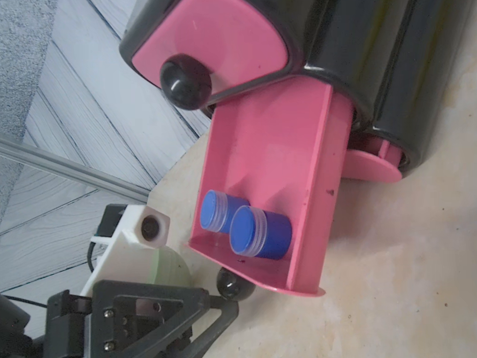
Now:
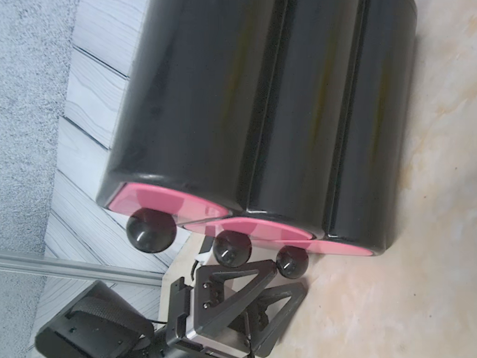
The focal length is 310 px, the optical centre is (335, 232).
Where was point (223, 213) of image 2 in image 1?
[280, 63]
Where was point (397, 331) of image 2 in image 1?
[418, 242]
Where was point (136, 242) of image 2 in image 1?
[168, 90]
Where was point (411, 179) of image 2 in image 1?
[457, 98]
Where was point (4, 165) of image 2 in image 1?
out of view
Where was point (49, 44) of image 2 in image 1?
out of view
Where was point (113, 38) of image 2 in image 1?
out of view
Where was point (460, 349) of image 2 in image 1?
out of view
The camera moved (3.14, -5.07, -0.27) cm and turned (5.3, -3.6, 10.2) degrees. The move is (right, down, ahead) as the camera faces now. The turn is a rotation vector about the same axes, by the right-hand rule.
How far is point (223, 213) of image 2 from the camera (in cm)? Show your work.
Match in image 1: (280, 63)
Lens distortion: small, but non-square pixels can throw off triangulation
Estimated depth ≈ 17.2 cm
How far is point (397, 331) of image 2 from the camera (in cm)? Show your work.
Match in image 1: (418, 242)
Lens distortion: small, but non-square pixels can throw off triangulation
Estimated depth ≈ 22.1 cm
